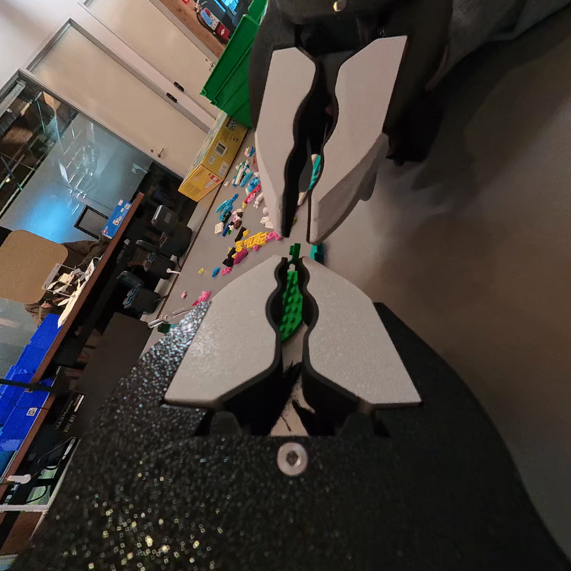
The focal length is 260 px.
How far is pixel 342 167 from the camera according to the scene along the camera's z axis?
0.11m

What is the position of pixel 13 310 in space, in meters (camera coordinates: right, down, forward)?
(-2.959, 0.258, 2.910)

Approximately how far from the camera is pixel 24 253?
4.303 feet

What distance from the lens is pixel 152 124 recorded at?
146.49 inches

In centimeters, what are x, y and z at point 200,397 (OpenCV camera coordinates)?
(-2.1, 2.7, 6.5)

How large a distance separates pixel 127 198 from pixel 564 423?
433.1 cm

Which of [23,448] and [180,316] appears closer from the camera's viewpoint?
[180,316]

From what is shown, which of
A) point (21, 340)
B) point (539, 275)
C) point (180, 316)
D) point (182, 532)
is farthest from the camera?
point (21, 340)

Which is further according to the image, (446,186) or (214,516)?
(446,186)

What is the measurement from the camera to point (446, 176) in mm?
150

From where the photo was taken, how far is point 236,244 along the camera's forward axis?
356mm

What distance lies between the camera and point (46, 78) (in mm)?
3042

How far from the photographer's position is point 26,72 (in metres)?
2.85

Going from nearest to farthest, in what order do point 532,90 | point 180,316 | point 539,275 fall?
point 539,275 < point 532,90 < point 180,316

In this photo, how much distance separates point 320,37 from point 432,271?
0.13m

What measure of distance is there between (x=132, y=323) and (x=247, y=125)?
0.54m

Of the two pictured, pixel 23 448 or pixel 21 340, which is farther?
pixel 21 340

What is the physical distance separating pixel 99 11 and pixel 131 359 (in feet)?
16.65

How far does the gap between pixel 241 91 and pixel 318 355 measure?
0.60m

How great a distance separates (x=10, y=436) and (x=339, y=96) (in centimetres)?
201.4

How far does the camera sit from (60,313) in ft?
5.52

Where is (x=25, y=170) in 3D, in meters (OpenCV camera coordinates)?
(-2.968, -1.332, 3.008)

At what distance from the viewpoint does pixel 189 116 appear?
157.32 inches
